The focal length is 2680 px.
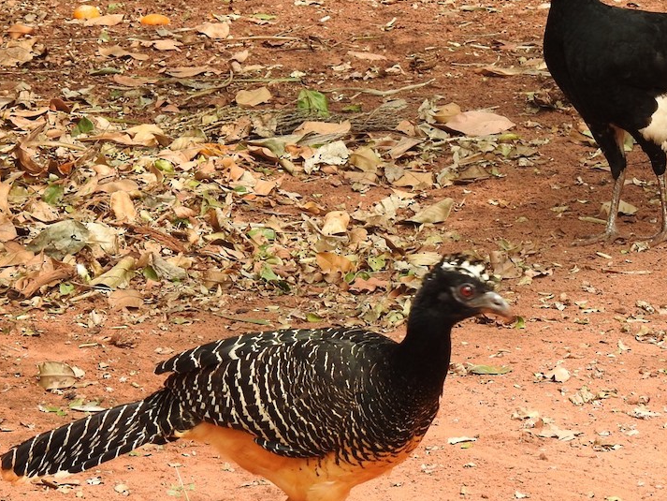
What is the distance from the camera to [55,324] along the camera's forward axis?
1226 cm

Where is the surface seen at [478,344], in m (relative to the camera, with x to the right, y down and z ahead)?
(0.66, 0.43, 12.19)

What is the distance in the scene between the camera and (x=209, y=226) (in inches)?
541

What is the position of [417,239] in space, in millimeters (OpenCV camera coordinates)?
(432, -58, 13736)

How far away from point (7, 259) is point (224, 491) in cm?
339

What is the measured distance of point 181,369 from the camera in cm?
877

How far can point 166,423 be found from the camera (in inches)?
339

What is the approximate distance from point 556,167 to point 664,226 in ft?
5.63

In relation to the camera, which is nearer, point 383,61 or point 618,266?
point 618,266

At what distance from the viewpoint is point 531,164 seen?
15.5 m

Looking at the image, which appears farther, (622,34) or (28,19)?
(28,19)

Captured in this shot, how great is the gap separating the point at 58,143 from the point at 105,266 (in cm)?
204

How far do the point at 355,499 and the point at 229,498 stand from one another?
0.48 meters

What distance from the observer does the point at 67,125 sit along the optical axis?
15773 mm

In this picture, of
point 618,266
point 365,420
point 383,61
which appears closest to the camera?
point 365,420

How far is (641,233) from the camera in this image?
46.4 feet

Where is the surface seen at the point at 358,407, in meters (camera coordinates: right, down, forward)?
(0.08, 0.47, 8.04)

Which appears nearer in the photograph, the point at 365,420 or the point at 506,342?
the point at 365,420

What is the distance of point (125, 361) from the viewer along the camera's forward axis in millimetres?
11677

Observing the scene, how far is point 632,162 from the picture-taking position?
15976 millimetres

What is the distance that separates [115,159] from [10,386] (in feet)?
12.9

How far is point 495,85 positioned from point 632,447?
7.10m

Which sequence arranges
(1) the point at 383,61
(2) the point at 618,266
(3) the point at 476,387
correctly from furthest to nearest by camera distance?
(1) the point at 383,61, (2) the point at 618,266, (3) the point at 476,387
